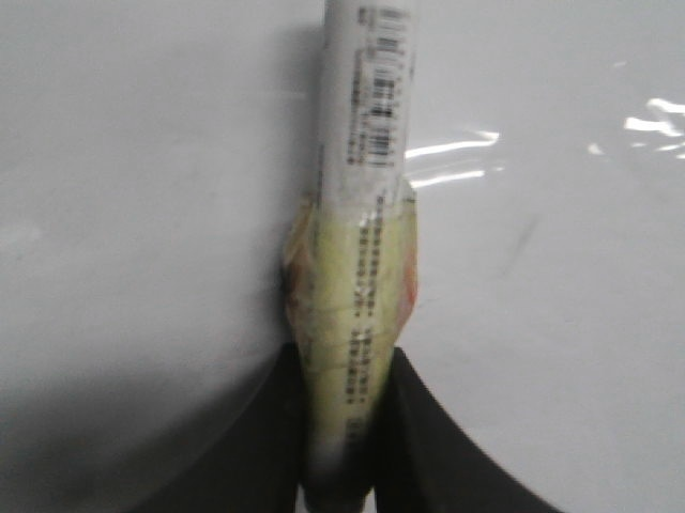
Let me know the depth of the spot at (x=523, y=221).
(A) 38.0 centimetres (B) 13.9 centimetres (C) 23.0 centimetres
(B) 13.9 centimetres
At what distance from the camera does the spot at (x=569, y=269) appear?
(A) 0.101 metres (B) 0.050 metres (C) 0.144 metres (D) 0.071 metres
(C) 0.144 metres
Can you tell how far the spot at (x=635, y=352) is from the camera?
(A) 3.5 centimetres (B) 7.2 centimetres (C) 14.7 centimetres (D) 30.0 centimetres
(C) 14.7 centimetres
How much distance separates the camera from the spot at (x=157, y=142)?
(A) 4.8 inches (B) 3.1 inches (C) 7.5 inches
(A) 4.8 inches
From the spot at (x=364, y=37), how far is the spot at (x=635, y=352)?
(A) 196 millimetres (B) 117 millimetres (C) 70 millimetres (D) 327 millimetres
(B) 117 millimetres
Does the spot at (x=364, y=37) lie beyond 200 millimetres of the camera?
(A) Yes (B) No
(B) No
